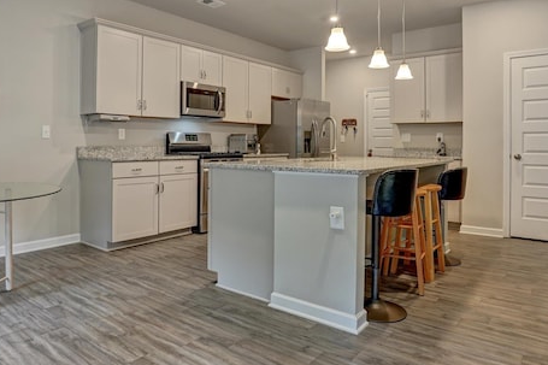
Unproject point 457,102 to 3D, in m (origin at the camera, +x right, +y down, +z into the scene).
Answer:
(2.31, -1.03, 5.44)

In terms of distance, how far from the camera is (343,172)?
2.29m

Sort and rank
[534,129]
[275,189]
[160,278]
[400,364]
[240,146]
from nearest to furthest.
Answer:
[400,364]
[275,189]
[160,278]
[534,129]
[240,146]

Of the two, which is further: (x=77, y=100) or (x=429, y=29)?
(x=429, y=29)

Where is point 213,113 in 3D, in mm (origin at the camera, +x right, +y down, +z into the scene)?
(-784, -886, 5166)

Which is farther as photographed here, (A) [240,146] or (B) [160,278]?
(A) [240,146]

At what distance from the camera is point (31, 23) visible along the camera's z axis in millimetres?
3573

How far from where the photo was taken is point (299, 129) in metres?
6.09

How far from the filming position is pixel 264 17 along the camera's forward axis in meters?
5.19

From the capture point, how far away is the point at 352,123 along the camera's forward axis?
7913 millimetres

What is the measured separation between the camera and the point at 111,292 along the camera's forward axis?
280 centimetres

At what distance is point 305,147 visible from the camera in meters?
6.22

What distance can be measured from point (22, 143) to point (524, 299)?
422cm

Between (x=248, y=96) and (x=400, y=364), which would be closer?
(x=400, y=364)

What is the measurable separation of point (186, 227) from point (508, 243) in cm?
347

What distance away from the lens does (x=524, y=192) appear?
4844 mm

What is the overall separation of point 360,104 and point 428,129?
2138 millimetres

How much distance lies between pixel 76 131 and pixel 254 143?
9.24 feet

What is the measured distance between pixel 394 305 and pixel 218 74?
144 inches

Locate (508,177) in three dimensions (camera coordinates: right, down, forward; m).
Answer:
(2.61, -0.07, 4.90)

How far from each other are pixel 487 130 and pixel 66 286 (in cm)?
467

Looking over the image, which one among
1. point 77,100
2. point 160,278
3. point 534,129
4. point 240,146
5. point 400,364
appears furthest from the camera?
point 240,146

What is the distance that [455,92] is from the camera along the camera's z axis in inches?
214
